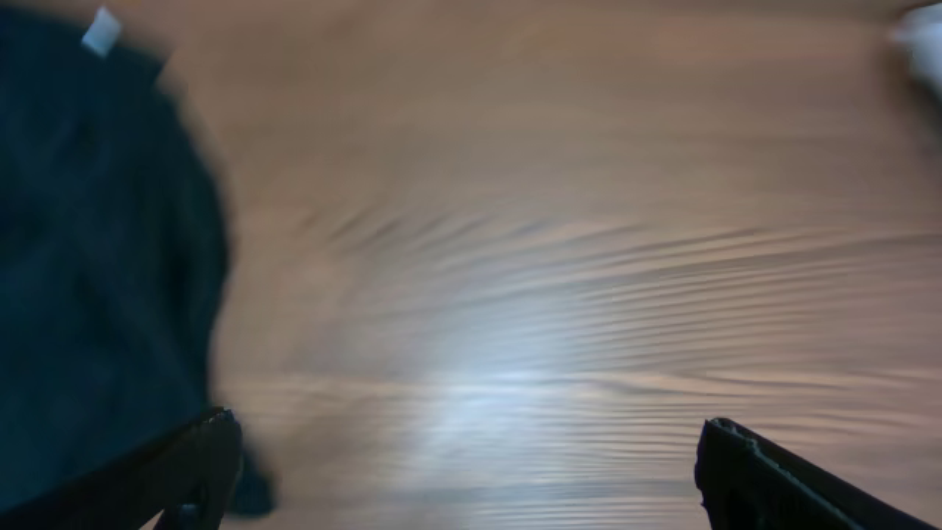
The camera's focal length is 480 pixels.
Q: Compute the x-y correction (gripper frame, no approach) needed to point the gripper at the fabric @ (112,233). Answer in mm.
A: Left: 223 mm / down: 39 mm
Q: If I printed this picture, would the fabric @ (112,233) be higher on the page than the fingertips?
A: Yes
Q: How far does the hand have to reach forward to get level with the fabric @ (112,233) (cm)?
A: 20.2 cm
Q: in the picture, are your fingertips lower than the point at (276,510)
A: No
